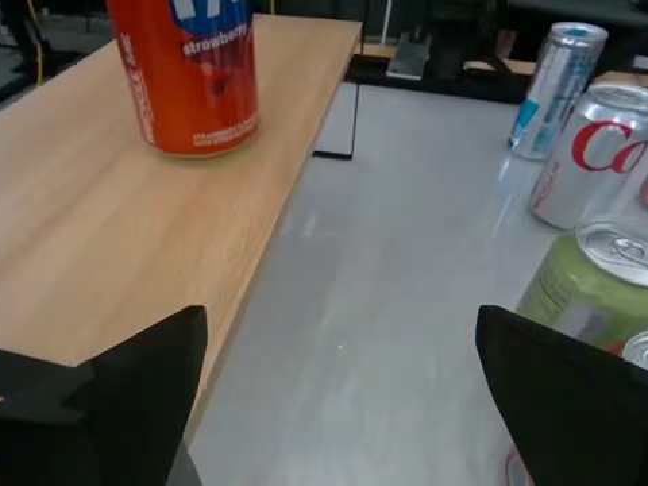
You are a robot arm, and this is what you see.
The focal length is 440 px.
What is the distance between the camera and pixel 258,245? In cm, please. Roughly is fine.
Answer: About 18 cm.
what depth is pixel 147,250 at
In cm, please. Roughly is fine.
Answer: About 17 cm.
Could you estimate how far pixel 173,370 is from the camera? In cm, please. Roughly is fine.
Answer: About 8 cm.
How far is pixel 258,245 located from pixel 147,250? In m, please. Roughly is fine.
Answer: About 0.05 m.
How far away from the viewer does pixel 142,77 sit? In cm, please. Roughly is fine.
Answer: About 20 cm.
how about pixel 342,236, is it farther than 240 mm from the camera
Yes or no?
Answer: Yes.
